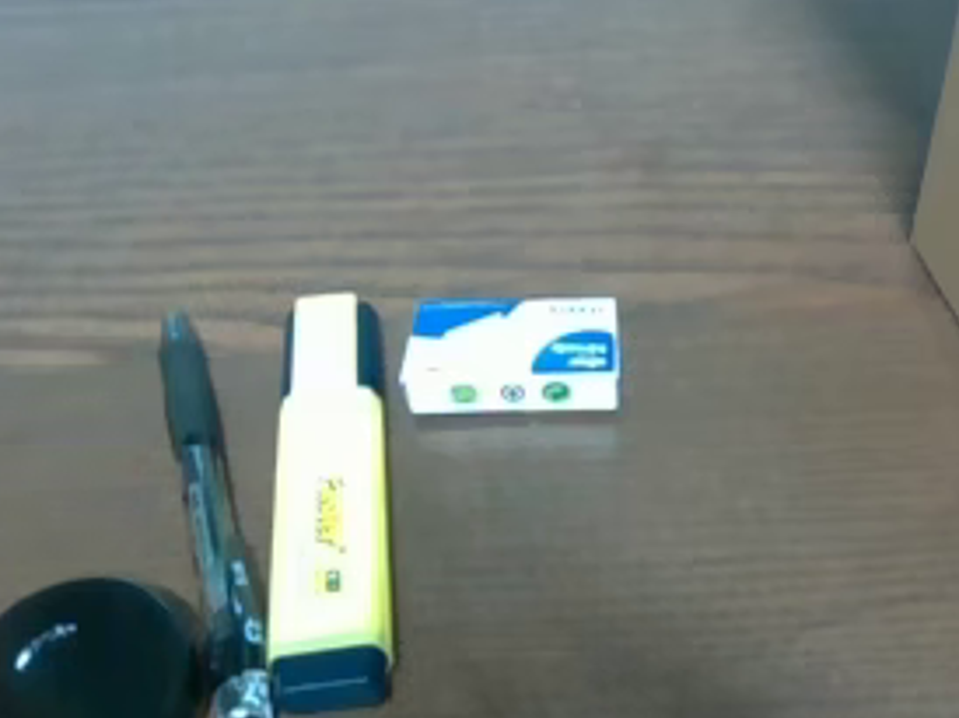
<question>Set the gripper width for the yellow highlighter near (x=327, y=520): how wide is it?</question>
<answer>Approx. 1.0 inches.</answer>
